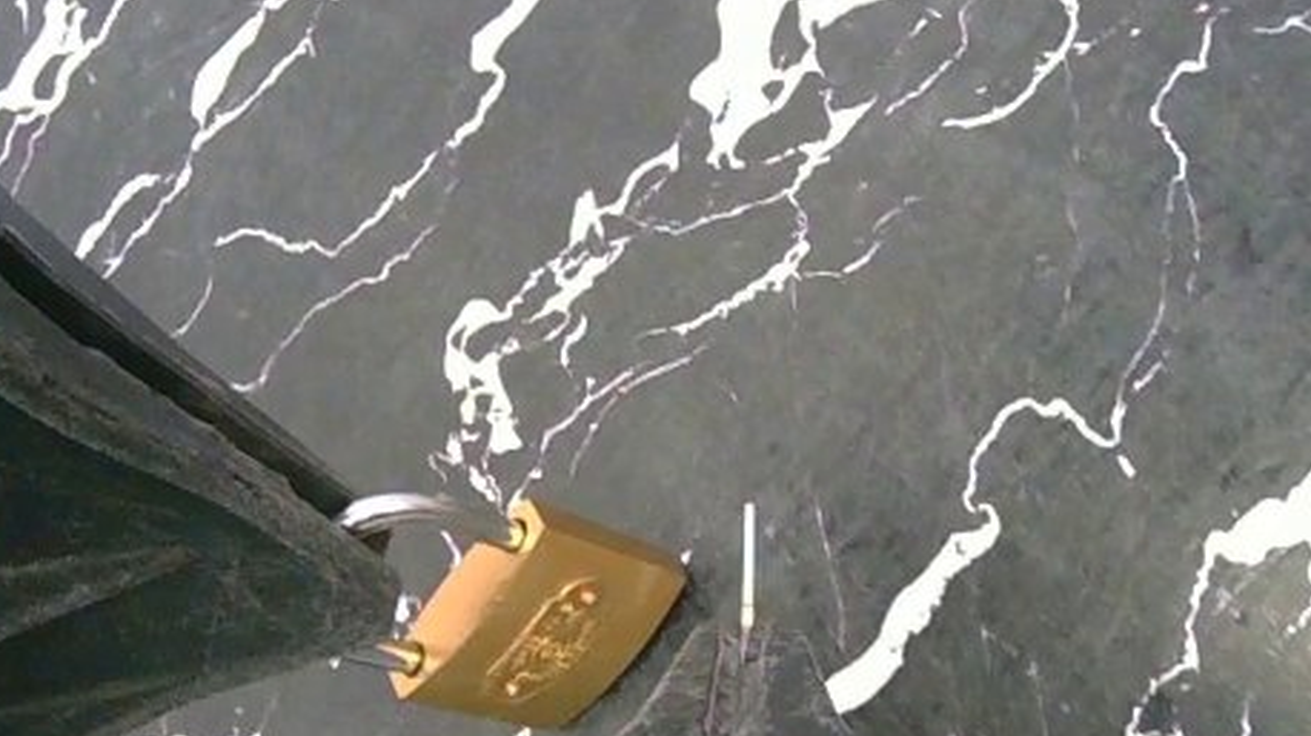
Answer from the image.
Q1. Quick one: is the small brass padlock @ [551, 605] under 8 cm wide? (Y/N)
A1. Y

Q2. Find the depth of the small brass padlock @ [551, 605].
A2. roughly 19.0 cm

